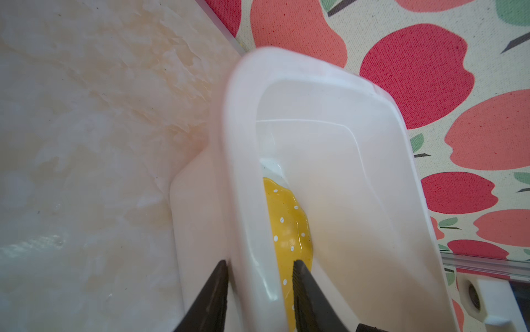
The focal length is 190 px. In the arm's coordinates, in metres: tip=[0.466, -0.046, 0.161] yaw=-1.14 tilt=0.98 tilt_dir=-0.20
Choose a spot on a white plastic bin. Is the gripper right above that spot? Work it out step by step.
White plastic bin: at (374, 244)
Spot straight below the gripper: (261, 267)
Offset right in the picture ≈ 0.191 m
Offset up in the picture ≈ -0.006 m (measured in the arm's xy plane; from this camera angle, the point appears above the landing spot)
Picture right, in the arm's axes = (cos(yaw), sin(yaw)) = (cos(-1.14), sin(-1.14)) = (0.418, -0.909)
Picture up, in the arm's axes = (-sin(yaw), cos(yaw)) = (0.909, 0.418)
Move = offset right * picture right + offset up * picture up = 0.191 * (0.418, -0.909) + (-0.006) * (0.909, 0.418) = (0.074, -0.176) m
Target = tip + move = (0.466, -0.046) + (0.074, -0.176) = (0.540, -0.222) m
Length of the move = sqrt(0.074^2 + (-0.176)^2) = 0.191 m
Lined up (within 0.02 m)? 0.191 >= 0.02, so no
